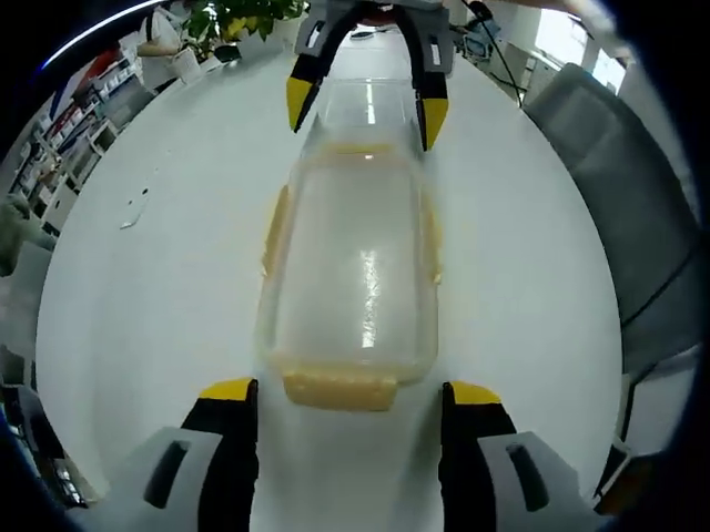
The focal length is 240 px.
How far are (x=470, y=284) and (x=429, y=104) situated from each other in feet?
0.453

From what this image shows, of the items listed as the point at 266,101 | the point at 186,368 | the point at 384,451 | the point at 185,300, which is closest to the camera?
the point at 384,451

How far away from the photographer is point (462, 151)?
0.655 feet

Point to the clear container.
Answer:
(353, 266)

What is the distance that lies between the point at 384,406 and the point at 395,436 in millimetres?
24

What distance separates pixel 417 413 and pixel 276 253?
14.4cm

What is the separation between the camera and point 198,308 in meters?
0.151

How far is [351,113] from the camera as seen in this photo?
9.14 inches

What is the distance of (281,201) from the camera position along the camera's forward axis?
0.596ft

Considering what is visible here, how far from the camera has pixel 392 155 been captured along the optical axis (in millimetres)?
197

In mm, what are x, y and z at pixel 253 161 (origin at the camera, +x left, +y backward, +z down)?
(102, -208, -117)

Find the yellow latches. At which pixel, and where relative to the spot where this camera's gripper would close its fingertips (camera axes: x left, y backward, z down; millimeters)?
[340, 390], offset (4, 6, 13)

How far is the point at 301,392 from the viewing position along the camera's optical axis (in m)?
0.119

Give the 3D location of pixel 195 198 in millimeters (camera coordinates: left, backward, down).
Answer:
(162, -196, -79)

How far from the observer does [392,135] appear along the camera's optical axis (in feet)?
0.689

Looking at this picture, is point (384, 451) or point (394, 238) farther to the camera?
point (394, 238)

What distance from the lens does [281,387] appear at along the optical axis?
129mm

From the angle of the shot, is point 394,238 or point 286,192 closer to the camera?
point 394,238

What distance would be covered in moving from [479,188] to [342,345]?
0.176 meters
